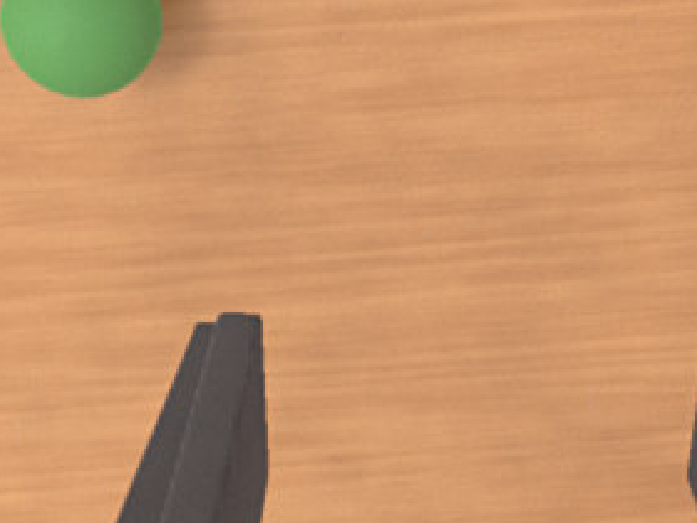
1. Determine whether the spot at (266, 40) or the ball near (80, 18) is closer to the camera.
Of the ball near (80, 18) and the spot at (266, 40), the one nearer the lens is the ball near (80, 18).
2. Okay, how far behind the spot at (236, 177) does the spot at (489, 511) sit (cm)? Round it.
Relative to the spot at (236, 177), the spot at (489, 511) is further back by 6 centimetres.
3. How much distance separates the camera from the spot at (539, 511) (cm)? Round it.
The depth of the spot at (539, 511) is 40 centimetres.
